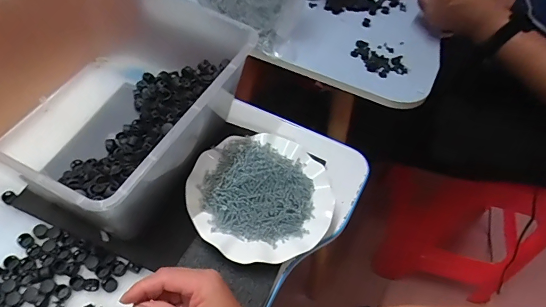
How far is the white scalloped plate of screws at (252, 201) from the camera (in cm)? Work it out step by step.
Opposite edges: (185, 198), (335, 198)
Physical size ≈ 19.3 cm
Apparent size = 335 − 185 = 150 px
Focal length ≈ 390 px
Distance = focal length × physical size / apparent size = 390 × 19.3 / 150 = 50.2 cm
